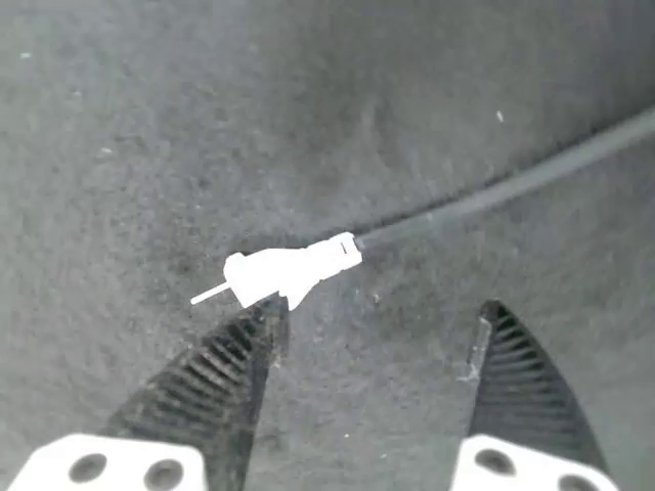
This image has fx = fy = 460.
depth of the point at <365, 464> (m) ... 0.205
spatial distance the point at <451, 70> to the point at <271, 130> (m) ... 0.048
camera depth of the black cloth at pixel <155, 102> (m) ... 0.120
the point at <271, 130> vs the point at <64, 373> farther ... point at <64, 373>
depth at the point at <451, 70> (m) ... 0.115
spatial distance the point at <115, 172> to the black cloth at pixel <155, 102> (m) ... 0.025
